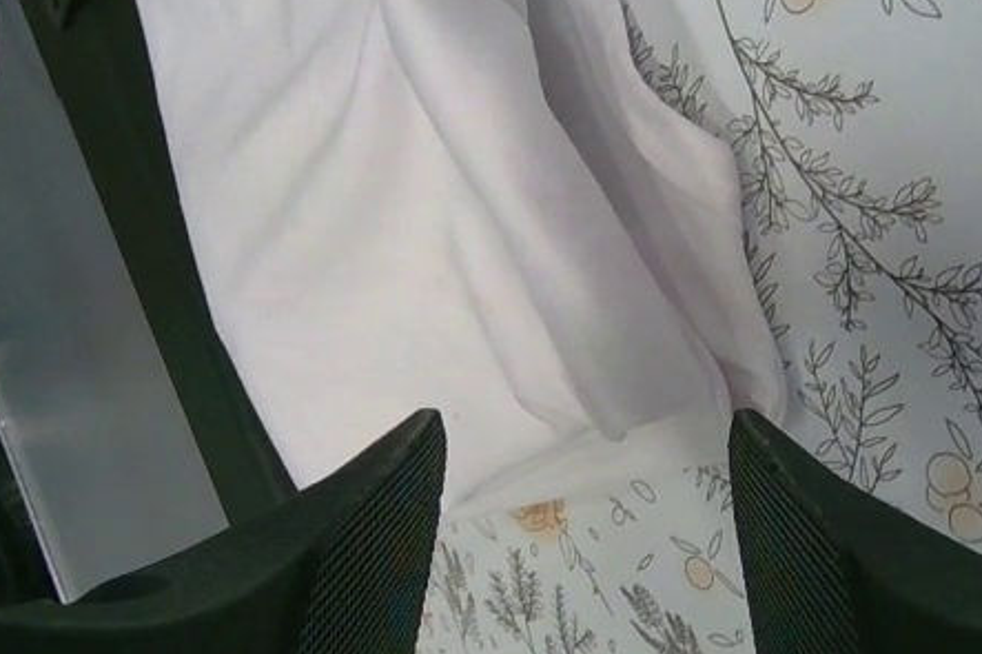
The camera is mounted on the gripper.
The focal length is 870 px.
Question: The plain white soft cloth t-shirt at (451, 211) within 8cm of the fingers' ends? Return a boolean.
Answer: false

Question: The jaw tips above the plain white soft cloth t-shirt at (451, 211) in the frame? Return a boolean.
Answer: false

